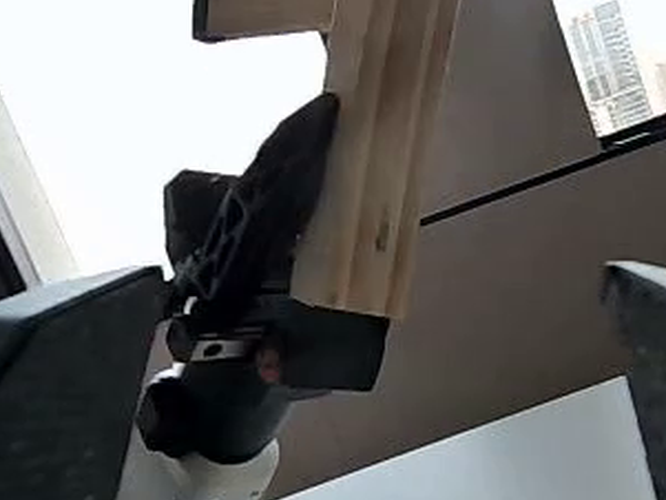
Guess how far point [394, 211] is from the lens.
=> about 223 mm
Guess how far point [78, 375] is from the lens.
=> about 83 mm
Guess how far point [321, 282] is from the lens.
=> about 227 mm
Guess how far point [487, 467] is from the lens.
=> about 742 mm
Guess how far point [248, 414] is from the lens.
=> about 277 mm
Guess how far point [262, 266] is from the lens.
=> about 239 mm
